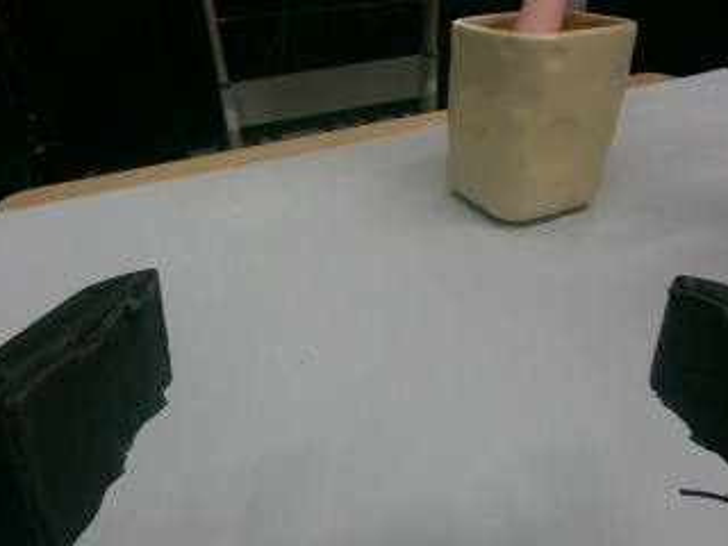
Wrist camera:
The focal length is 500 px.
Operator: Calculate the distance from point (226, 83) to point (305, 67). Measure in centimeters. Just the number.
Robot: 29.8
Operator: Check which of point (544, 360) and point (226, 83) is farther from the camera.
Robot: point (226, 83)
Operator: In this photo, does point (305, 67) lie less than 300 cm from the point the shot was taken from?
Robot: yes
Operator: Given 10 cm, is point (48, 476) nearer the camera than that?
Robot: yes
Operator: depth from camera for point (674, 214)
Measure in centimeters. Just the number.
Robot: 31.5
